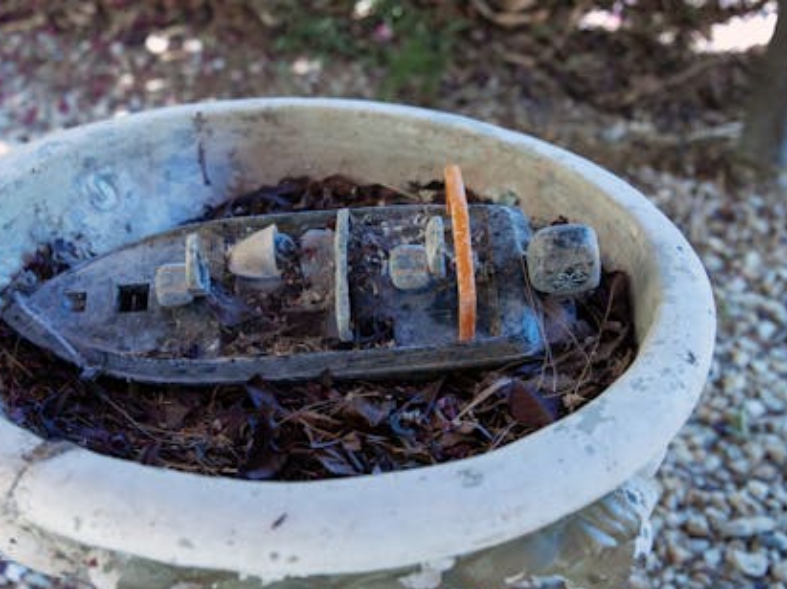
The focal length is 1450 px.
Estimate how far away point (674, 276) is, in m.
0.849
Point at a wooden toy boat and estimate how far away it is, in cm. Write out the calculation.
Location: (295, 297)
Opposite edges: (4, 316), (525, 282)
Span in pixels = √((525 - 4)² + (316 - 282)²) = 522 px
True span ≈ 31.7 cm
Depth = focal length × true span / span in pixels = 1450 × 31.7 / 522 = 88.1 cm
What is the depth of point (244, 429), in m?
0.832
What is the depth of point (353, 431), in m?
0.832
